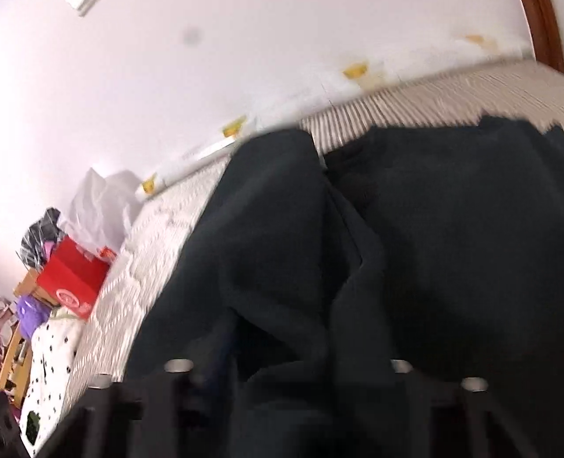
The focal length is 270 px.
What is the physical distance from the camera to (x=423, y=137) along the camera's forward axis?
9.51 inches

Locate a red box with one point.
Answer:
(71, 280)

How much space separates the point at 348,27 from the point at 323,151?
0.840 ft

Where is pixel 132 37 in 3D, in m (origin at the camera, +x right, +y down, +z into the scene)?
(-0.314, -0.410, 0.407)

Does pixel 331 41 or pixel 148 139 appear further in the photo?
pixel 148 139

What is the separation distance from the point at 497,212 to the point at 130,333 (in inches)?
14.21

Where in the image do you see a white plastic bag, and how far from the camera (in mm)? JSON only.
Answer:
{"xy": [102, 205], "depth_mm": 569}

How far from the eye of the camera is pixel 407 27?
338mm

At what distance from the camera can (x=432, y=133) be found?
9.43 inches

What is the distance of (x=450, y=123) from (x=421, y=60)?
0.608ft

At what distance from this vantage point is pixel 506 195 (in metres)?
0.145

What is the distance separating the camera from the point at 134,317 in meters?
0.277

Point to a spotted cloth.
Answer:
[49, 355]

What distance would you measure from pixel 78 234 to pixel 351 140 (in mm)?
672

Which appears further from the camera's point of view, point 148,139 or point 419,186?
point 148,139

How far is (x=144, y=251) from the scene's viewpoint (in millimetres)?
408

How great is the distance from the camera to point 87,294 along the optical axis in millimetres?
607

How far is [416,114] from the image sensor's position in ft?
0.995

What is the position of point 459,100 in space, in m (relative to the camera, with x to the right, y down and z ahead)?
(0.235, -0.178, 0.282)

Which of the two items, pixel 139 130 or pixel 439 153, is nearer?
pixel 439 153
